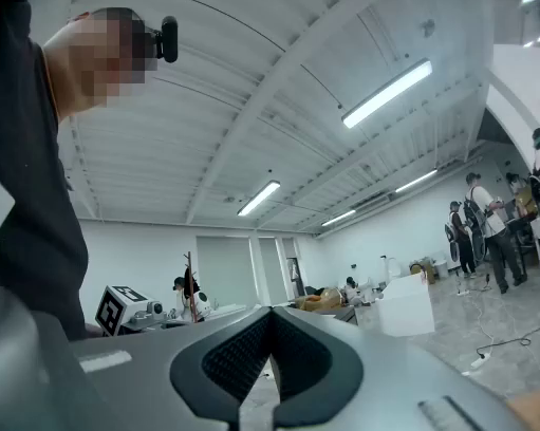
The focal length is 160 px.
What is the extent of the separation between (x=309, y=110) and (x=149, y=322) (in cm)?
213.8

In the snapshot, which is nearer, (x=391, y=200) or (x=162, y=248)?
(x=162, y=248)

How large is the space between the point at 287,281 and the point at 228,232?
7.564 ft

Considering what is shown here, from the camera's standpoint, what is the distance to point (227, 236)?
4118mm

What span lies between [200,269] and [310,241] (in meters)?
3.73

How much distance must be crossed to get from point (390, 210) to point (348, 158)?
2875 mm

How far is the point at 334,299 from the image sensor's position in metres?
3.51

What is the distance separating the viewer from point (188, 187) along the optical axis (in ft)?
8.33

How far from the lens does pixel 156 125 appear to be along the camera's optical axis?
4.766 ft

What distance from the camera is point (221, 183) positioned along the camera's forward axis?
2638mm

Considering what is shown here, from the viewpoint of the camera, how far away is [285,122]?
1793mm

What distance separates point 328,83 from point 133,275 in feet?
13.67

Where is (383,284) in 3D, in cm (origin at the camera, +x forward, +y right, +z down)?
(395.6, 344.2, 205.4)

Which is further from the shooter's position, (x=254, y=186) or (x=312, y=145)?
(x=254, y=186)

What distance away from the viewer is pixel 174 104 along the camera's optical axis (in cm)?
131.3

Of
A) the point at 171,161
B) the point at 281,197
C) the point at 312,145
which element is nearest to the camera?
the point at 171,161

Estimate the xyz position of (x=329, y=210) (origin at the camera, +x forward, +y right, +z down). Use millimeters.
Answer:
(4575, 1753, -157)

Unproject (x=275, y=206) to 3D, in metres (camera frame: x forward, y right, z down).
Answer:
(3.869, 0.126, -0.220)

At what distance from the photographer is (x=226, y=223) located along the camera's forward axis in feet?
12.93

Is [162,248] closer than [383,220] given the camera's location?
Yes

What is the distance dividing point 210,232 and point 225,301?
5.561ft

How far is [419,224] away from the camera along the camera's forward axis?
347.0 cm

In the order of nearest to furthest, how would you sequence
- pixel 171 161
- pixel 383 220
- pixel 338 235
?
pixel 171 161 < pixel 383 220 < pixel 338 235
